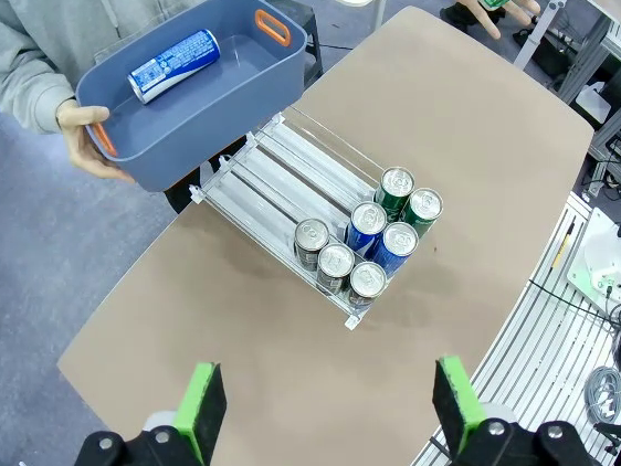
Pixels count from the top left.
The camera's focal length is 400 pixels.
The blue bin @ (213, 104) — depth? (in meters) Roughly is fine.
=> 0.45
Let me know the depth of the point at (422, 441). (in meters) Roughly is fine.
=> 0.58
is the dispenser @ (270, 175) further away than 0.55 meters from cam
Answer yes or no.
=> yes
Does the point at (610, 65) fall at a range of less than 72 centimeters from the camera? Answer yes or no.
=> no
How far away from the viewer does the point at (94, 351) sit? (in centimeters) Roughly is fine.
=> 63
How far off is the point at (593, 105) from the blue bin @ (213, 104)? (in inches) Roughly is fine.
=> 79
